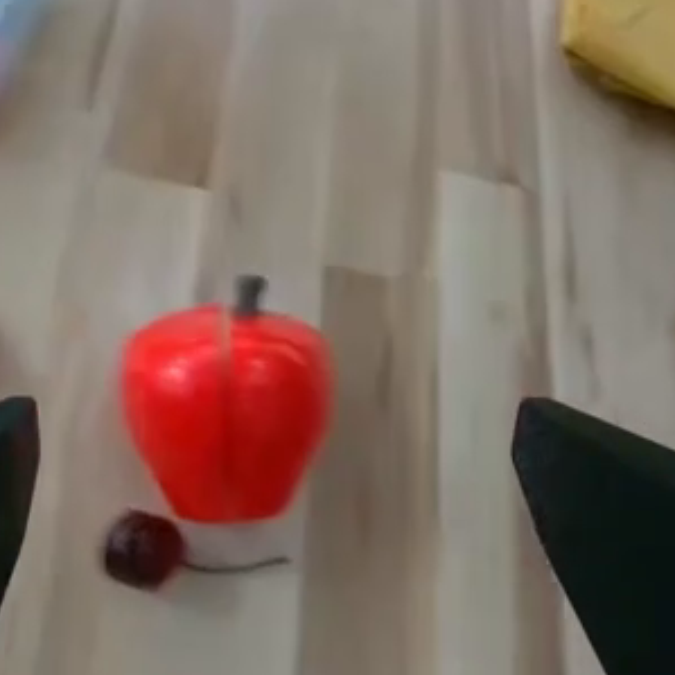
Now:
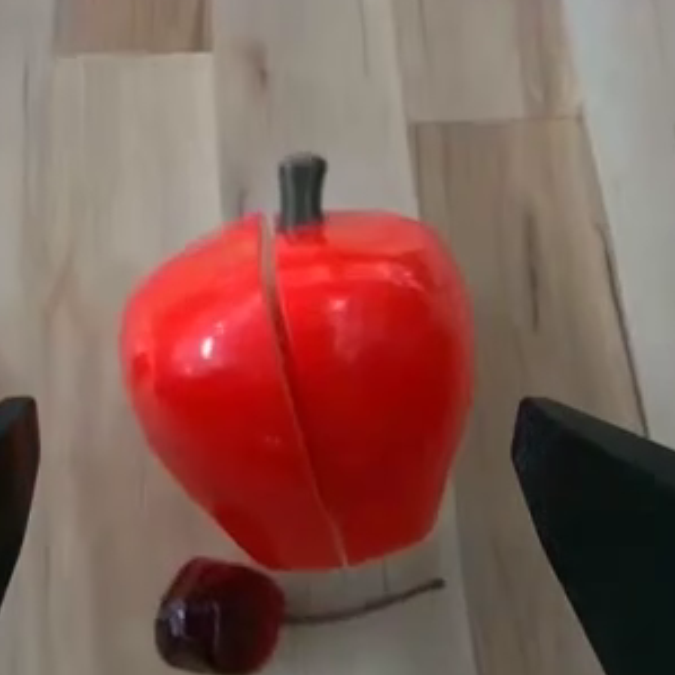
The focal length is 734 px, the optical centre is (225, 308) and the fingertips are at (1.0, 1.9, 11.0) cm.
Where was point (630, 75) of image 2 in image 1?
[472, 266]
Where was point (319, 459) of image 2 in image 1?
[229, 451]
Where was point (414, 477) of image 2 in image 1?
[281, 473]
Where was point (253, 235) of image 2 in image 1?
[214, 315]
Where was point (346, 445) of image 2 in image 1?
[246, 446]
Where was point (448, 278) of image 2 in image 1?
[323, 362]
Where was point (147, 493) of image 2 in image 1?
[111, 456]
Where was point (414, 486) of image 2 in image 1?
[280, 479]
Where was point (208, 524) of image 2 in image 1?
[151, 483]
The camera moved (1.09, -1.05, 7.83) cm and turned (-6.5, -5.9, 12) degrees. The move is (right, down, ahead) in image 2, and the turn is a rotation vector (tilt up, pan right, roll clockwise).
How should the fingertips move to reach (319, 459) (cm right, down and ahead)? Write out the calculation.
Match in image 1: (229, 451)
Lens distortion: small
With the camera's turn undone = (229, 451) rotated by (6.5, 5.9, -12) degrees = (325, 356)
Parallax in y = 356 - 459 = -103 px
Pixels from centre = 356 - 308 = 48 px
Depth = (focal length × move down - pixels from centre × move ahead) / parallax = (734 × (-1.05) - 48 × 7.83) / (-103) = (-770.7 - 375.84) / (-103) = -1146.54 / (-103) = 11.1 cm
Right of the camera = (x - centre x) × depth / focal length = (319 - 225) × 11.1 / 734 = 1.4 cm
Down from the camera = (y - centre y) × depth / focal length = (459 - 308) × 11.1 / 734 = 2.3 cm
From the fingertips = (right, down, depth) - fingertips = (1.4, 2.3, 11.1) - (1.0, 1.9, 11.0) = (0.4, 0.4, 0.1) cm
Between the fingers? yes
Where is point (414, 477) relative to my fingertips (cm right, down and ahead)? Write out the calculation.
Match in image 1: (281, 473)
Lens distortion: small
With the camera's turn undone = (281, 473) rotated by (6.5, 5.9, -12) degrees = (380, 367)
Parallax in y = 367 - 477 = -110 px
Pixels from centre = 367 - 308 = 59 px
Depth = (focal length × move down - pixels from centre × move ahead) / parallax = (734 × (-1.05) - 59 × 7.83) / (-110) = (-770.7 - 461.97) / (-110) = -1232.67 / (-110) = 11.2 cm
Right of the camera = (x - centre x) × depth / focal length = (414 - 225) × 11.2 / 734 = 2.9 cm
Down from the camera = (y - centre y) × depth / focal length = (477 - 308) × 11.2 / 734 = 2.6 cm
From the fingertips = (right, down, depth) - fingertips = (2.9, 2.6, 11.2) - (1.0, 1.9, 11.0) = (1.9, 0.7, 0.2) cm
Between the fingers? yes
